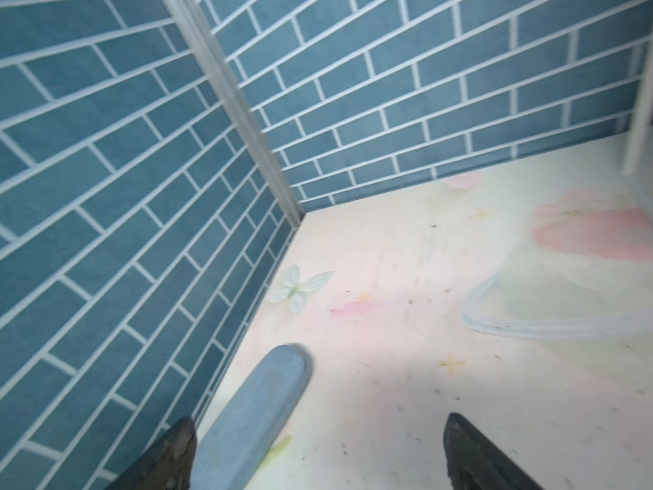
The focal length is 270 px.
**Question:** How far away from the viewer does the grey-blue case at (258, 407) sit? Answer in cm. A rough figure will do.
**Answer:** 29 centimetres.

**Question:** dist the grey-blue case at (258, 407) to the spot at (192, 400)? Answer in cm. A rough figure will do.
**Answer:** 17 centimetres.

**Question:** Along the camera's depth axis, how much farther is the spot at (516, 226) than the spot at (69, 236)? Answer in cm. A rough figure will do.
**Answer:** 5 centimetres.

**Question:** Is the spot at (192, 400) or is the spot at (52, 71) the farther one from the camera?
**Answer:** The spot at (192, 400).

